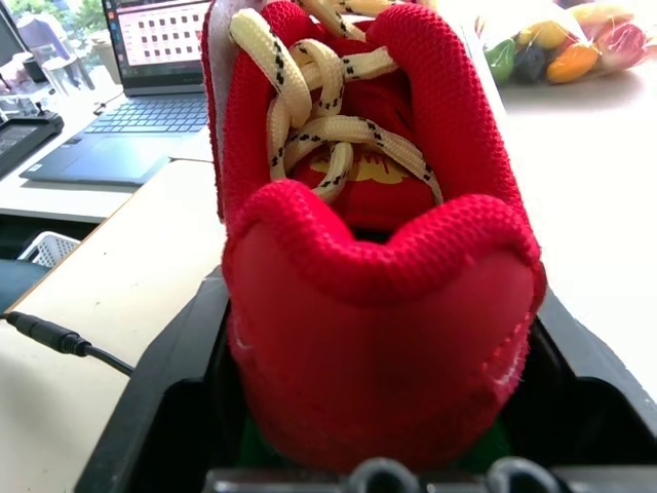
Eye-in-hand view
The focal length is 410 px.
the surface at [293, 90] depth estimate:
70 millimetres
more distant: the surface at [345, 176] or the surface at [21, 453]:
the surface at [21, 453]
the surface at [21, 83] or the surface at [29, 445] in front:
the surface at [29, 445]
dist the surface at [21, 453] to the surface at [293, 90]:
183 millimetres
camera-to-surface at [342, 198] distance:
78 millimetres
